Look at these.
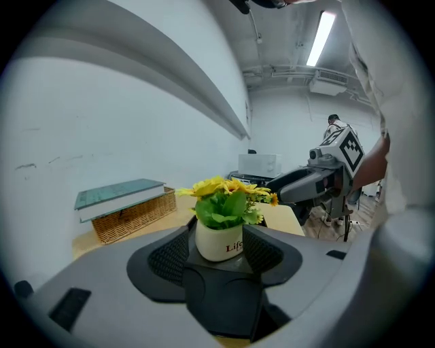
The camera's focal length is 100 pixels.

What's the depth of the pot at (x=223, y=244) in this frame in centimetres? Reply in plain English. Estimated at 16.7 cm.
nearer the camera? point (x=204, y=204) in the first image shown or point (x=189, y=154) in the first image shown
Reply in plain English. I'd say point (x=204, y=204) in the first image shown.
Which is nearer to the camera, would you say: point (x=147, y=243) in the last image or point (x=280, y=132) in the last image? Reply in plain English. It looks like point (x=147, y=243) in the last image is nearer.
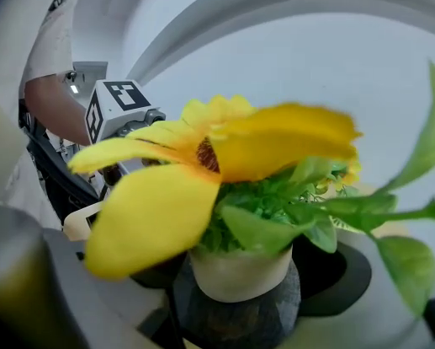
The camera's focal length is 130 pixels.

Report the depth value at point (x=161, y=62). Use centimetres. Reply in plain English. I'd say 78.8 cm.
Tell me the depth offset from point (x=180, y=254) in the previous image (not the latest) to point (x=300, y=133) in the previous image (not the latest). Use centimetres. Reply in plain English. by 223.4 cm
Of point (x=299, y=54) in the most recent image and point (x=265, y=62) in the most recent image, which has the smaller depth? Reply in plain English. Point (x=299, y=54) in the most recent image is in front.
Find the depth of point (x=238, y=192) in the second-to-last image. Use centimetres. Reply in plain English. Somewhere near 16.8 cm.
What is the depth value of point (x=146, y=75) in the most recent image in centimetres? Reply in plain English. Depth: 100.6 cm.
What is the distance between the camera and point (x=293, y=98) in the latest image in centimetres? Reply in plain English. 33.7 cm, roughly.
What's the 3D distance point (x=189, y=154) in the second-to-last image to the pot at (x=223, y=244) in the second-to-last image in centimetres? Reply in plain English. 61.7 cm
